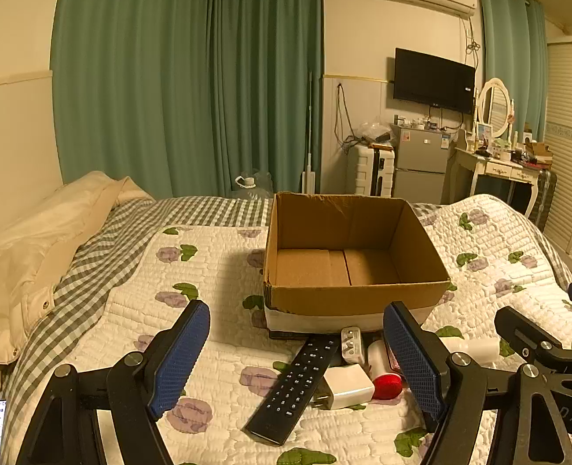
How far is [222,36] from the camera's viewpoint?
1796 millimetres

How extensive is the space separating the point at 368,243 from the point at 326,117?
6.033ft

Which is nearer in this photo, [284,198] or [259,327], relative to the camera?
[259,327]

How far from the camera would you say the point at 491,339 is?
0.249m

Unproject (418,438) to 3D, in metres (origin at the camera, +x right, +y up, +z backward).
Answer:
(0.130, -0.205, -0.187)

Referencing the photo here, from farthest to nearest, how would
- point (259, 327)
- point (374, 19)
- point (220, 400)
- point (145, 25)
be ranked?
point (374, 19) → point (145, 25) → point (259, 327) → point (220, 400)

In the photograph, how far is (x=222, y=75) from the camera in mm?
1960

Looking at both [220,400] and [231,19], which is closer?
[220,400]

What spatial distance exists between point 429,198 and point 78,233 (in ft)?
6.712

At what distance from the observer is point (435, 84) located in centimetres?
167.4

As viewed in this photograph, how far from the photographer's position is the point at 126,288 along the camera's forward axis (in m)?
0.341

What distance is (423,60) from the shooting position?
1603mm

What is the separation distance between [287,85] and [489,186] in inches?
77.11

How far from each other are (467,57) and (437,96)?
1.784 feet

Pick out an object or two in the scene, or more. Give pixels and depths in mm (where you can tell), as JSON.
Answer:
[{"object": "white charger", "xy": [347, 387], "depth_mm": 248}, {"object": "black remote", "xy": [295, 387], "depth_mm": 243}, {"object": "cream jacket", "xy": [20, 266]}, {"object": "red-capped white bottle", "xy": [383, 372], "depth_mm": 261}]

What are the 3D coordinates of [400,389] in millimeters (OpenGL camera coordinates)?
(124, -173, -242)

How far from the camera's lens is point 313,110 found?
2.068 m

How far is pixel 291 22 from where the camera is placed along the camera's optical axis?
1.744 meters
